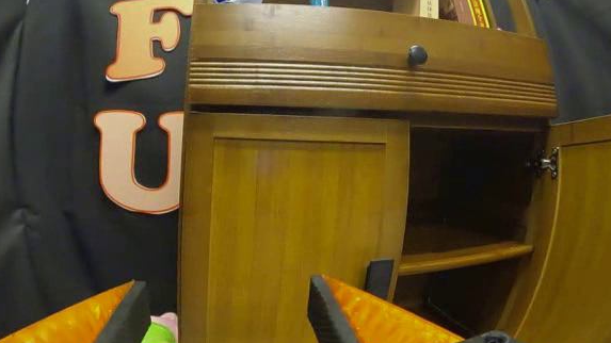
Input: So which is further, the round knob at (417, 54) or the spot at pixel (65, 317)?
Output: round knob at (417, 54)
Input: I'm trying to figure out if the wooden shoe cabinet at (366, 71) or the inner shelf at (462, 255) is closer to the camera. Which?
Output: wooden shoe cabinet
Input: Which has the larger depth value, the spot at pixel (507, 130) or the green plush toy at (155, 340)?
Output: green plush toy at (155, 340)
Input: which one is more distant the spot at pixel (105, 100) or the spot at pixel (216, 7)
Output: spot at pixel (105, 100)
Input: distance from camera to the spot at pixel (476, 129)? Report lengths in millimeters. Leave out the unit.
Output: 451
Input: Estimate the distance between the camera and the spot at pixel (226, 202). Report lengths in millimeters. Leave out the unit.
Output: 397
